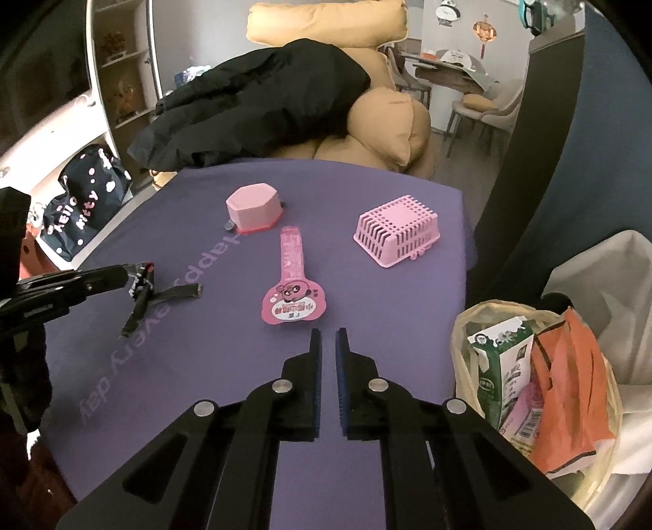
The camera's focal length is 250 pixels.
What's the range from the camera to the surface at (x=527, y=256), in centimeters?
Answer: 30.7 centimeters
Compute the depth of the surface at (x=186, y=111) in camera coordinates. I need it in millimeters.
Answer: 447 millimeters
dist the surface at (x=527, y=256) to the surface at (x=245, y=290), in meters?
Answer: 0.406 meters
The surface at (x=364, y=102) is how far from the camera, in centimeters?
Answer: 48.8 centimeters
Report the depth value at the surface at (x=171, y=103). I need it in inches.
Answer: 17.8 inches
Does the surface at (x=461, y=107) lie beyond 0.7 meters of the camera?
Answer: Yes
